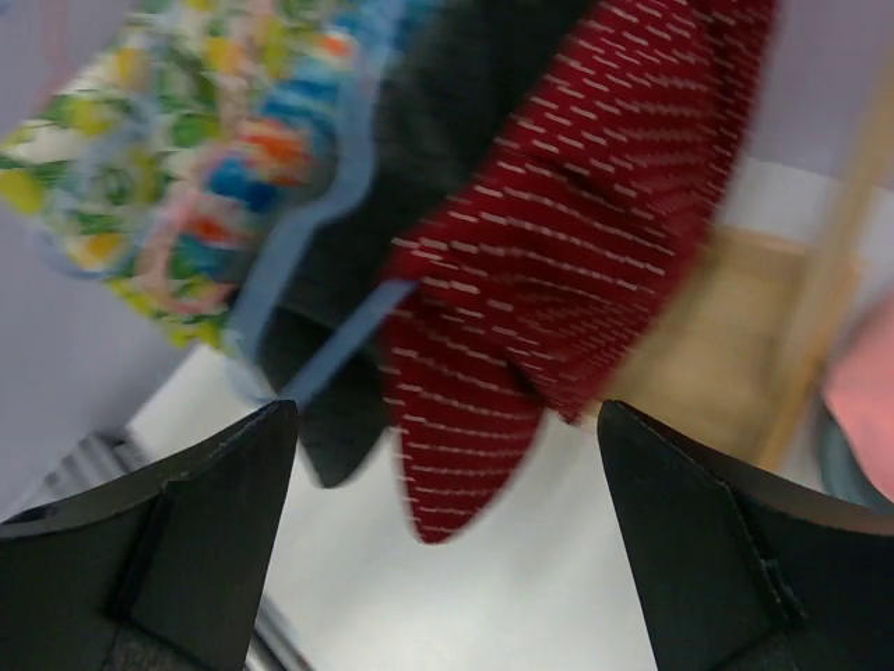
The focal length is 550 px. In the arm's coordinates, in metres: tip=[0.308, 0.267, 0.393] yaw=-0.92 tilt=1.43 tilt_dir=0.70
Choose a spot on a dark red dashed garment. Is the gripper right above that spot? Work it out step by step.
Dark red dashed garment: at (545, 269)
Going straight down, the gripper lands at: (598, 589)
Offset right in the picture ≈ 0.022 m (measured in the arm's xy plane; from this camera angle, the point appears left of the landing spot)
Offset up in the picture ≈ 0.103 m
Picture right, in the arm's axes = (cos(yaw), sin(yaw)) = (cos(-0.92), sin(-0.92)) = (0.606, -0.796)
Picture up, in the arm's axes = (-sin(yaw), cos(yaw)) = (0.796, 0.606)
Move = offset right * picture right + offset up * picture up = 0.022 * (0.606, -0.796) + 0.103 * (0.796, 0.606) = (0.095, 0.045) m
New position = tip + move = (0.308, 0.267) + (0.095, 0.045) = (0.403, 0.312) m
Length of the move = sqrt(0.095^2 + 0.045^2) = 0.105 m
Lined up (within 0.02 m)? 0.105 >= 0.02, so no
